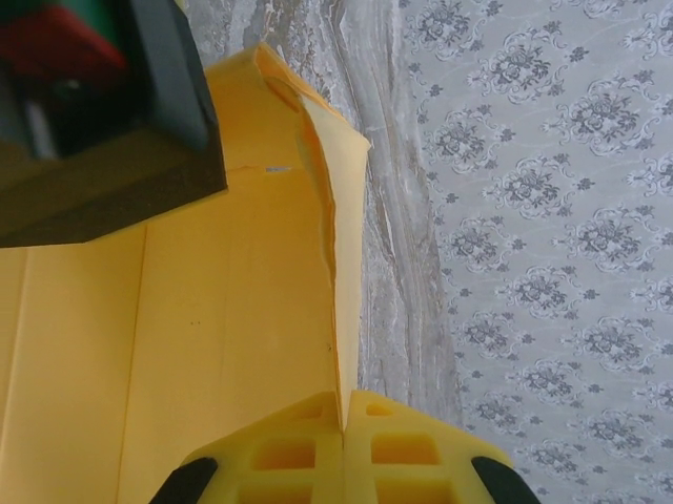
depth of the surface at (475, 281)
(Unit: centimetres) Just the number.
47.9
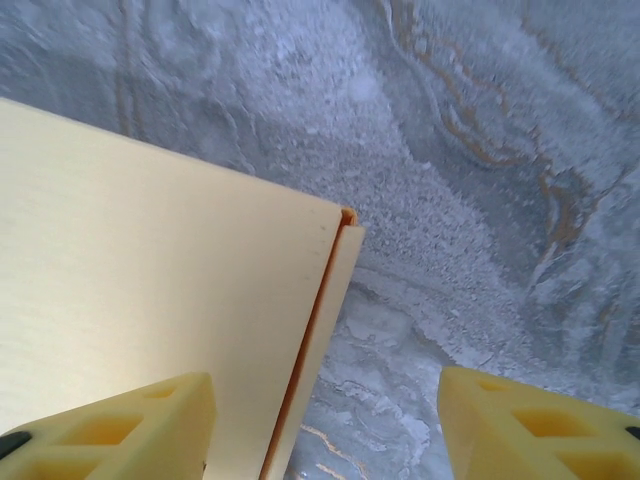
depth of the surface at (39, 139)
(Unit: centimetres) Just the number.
11.2
